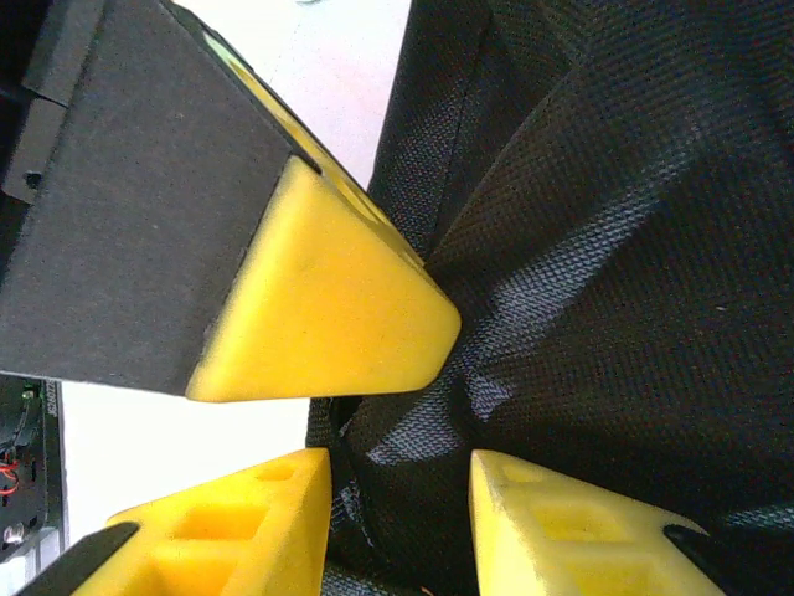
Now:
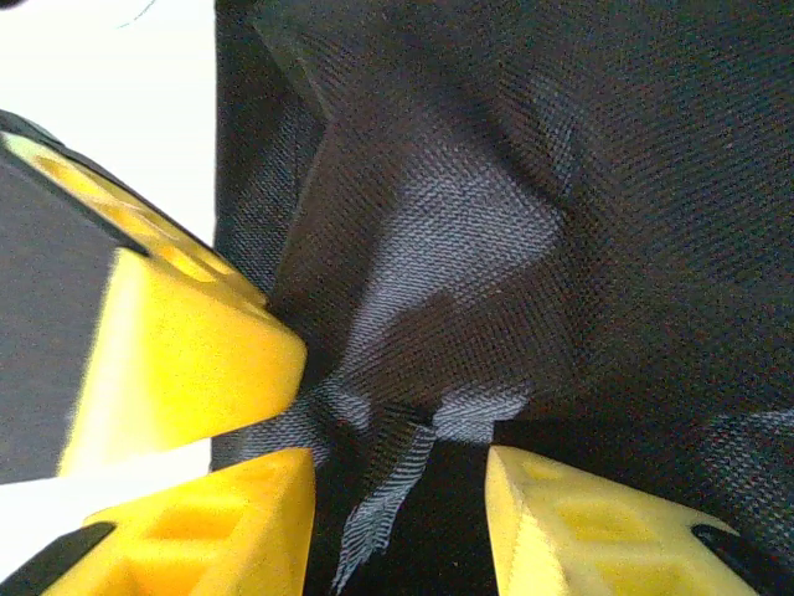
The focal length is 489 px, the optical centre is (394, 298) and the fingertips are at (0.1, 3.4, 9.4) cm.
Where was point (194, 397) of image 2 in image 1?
[333, 348]
